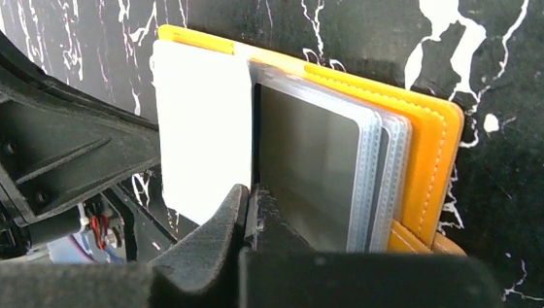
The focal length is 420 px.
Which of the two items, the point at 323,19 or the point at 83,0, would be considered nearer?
the point at 323,19

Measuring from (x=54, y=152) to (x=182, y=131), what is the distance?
0.228 ft

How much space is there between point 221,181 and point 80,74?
228mm

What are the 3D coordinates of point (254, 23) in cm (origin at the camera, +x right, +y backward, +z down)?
(-0.7, -17.1, -5.3)

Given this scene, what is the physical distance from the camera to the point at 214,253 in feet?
0.28

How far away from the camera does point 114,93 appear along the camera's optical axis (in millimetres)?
304

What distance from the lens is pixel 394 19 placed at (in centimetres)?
12.4

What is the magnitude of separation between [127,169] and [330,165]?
5.24 inches

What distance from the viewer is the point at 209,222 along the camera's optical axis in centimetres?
10.7

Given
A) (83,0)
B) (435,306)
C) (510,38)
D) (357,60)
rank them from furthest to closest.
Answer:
1. (83,0)
2. (357,60)
3. (510,38)
4. (435,306)

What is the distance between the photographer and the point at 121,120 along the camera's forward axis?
21.9 centimetres

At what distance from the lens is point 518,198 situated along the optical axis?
4.37 inches

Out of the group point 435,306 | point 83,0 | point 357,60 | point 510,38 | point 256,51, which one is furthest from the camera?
point 83,0

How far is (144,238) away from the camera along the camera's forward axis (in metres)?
0.34

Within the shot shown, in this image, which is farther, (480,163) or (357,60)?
(357,60)

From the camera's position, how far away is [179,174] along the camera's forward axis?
21.0 cm

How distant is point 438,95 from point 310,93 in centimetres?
3.9

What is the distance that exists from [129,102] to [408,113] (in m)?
0.21

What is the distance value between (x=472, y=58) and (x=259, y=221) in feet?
0.23

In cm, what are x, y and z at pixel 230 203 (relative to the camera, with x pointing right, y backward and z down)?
(-1.2, -12.3, 1.4)

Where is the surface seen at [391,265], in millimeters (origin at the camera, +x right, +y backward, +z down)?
(10, -34, 9)

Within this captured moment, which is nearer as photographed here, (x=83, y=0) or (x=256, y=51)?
(x=256, y=51)

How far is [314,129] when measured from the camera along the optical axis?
0.451 ft
